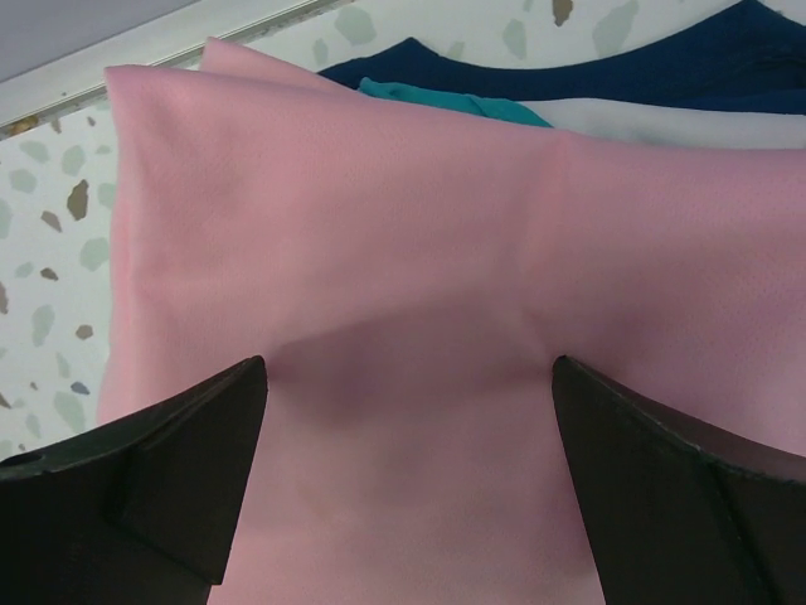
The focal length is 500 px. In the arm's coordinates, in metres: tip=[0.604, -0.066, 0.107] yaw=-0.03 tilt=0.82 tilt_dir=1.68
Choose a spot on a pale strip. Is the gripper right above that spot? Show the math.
Pale strip: at (679, 120)
Spot straight below the gripper: (409, 369)
Gap right in the image ≈ 0.089 m
Gap up in the image ≈ 0.082 m
Image right, in the arm's axes = (cos(yaw), sin(yaw)) = (cos(-0.03), sin(-0.03)) = (1.000, -0.030)
Image up, in the arm's axes = (-sin(yaw), cos(yaw)) = (0.030, 1.000)
Move = gap right * image right + gap up * image up = 0.089 * (1.000, -0.030) + 0.082 * (0.030, 1.000) = (0.091, 0.079) m
Target = tip + move = (0.604, -0.066) + (0.091, 0.079) = (0.695, 0.013) m
Length of the move = sqrt(0.091^2 + 0.079^2) = 0.121 m
Lined up (within 0.02 m)? 0.121 >= 0.02, so no
